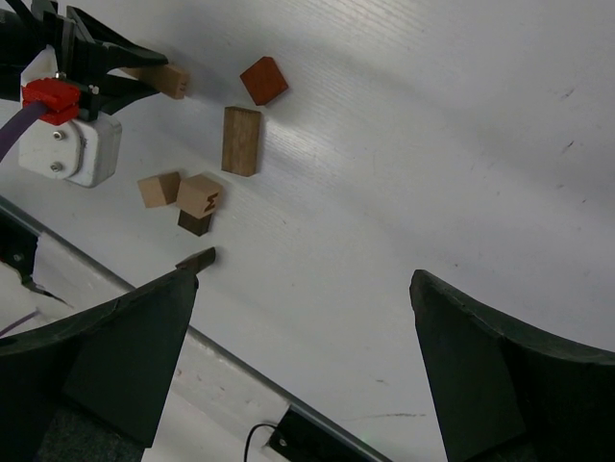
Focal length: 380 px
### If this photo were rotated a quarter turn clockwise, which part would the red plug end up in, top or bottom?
Top

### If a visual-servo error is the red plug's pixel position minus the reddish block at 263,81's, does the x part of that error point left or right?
Left

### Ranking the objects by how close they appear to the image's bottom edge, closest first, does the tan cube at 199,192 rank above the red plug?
Yes

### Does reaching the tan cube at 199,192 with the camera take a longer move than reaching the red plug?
Yes

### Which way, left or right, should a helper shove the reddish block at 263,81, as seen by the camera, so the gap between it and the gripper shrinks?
Right

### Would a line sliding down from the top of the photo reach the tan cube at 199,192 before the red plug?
No

